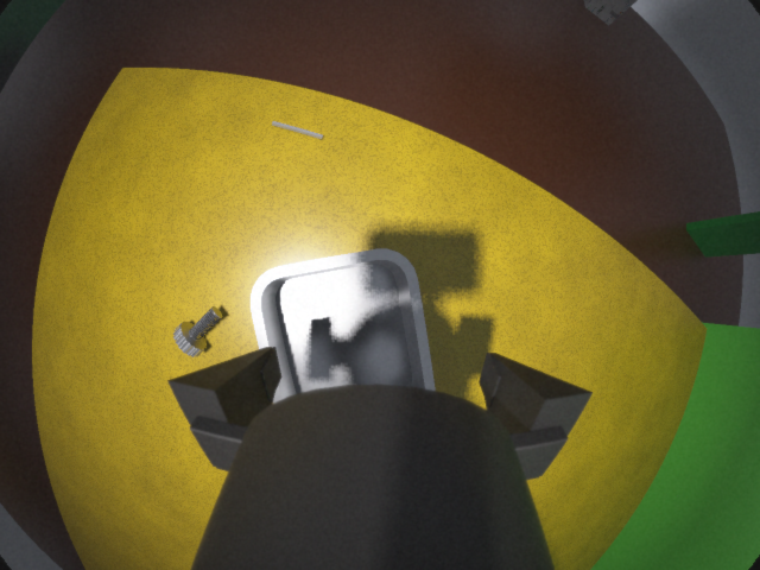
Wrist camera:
Query: Where is the driver bit at (297, 130) vertically relative to where my hand is pointing, in the wrist camera image, in centimeters? Count down as positive.
Result: -11.2
Query: Relative to the gripper, where exactly is point (171, 96): left/right, above/below, ahead/behind, in centimeters? Positive means right and down and forward.
Result: (-22.0, -17.7, 16.6)
Query: Measure the sideways offset of the driver bit at (297, 130) from the jaws. Answer in centimeters. Count right as positive.
Result: -7.3
Query: Is the bolt at (194, 335) located at the right of the gripper, in this picture?
Result: no
Query: Measure the sideways offset of point (581, 495) from the jaws. Answer in centimeters. Count right as positive.
Result: 28.5
Query: how far to the tray at (343, 322) from the fingertips
Answer in centimeters.
Result: 11.2
Query: Is point (246, 349) left or right of the gripper, and by how much, in centimeters? Positive means right.
Result: -11.0
Query: Along the tool's pointing axis, how far past the tip is the driver bit at (297, 130), in centimeters?
Result: 15.7
